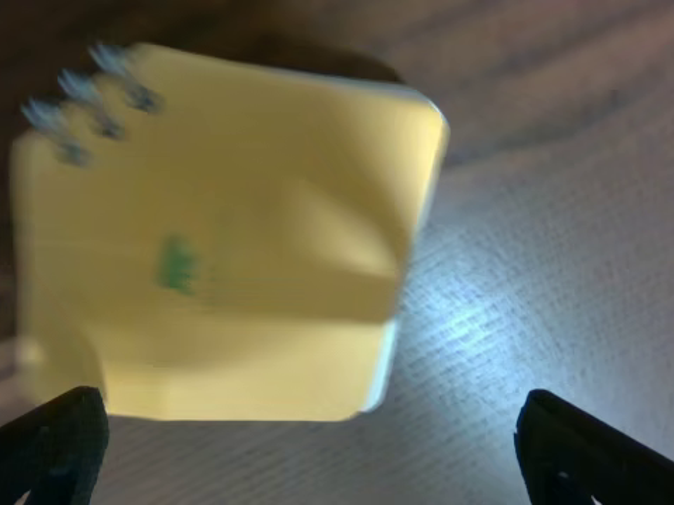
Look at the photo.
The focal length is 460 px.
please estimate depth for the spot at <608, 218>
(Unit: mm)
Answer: ~131 millimeters
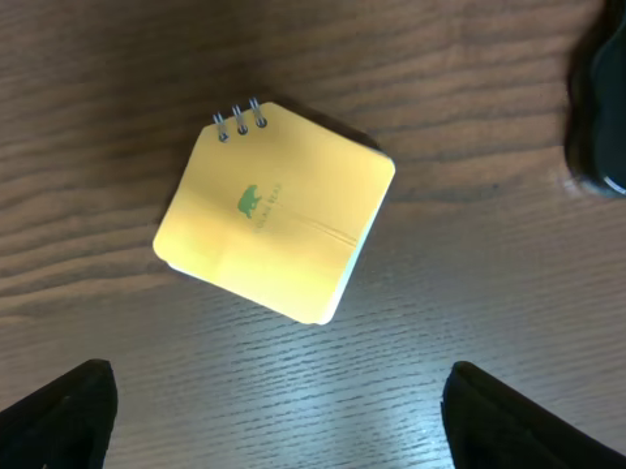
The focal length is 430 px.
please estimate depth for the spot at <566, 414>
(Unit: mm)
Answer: ~218 millimeters
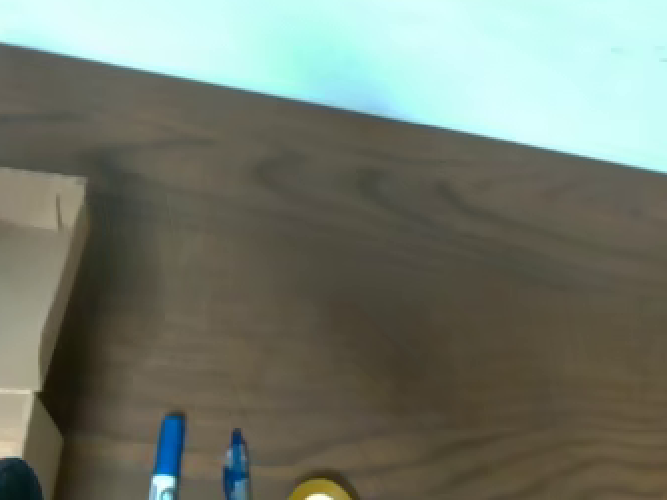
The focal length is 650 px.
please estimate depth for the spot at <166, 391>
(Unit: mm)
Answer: ~457 millimeters
